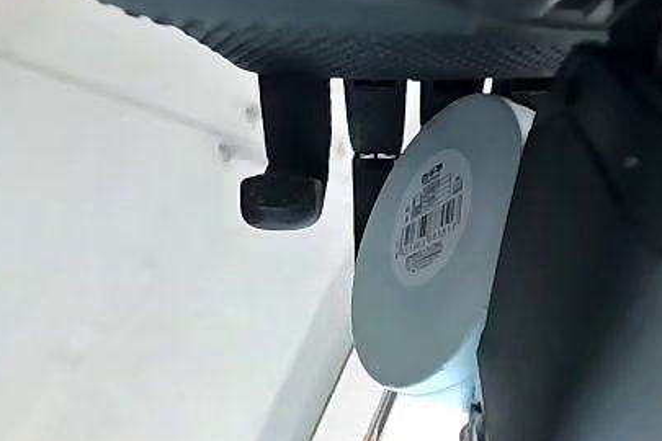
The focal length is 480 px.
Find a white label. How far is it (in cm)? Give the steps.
Location: (437, 200)
Endpoints: (409, 284), (453, 151)
Span in pixels = √((453 - 409)² + (284 - 151)²) = 140 px
Real span ≈ 2.8 cm
Distance from the camera = focal length × real span / span in pixels = 480 × 2.8 / 140 = 9.6 cm
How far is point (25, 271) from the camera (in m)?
0.54
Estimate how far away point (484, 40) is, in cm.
7.8
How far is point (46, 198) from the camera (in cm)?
57.0
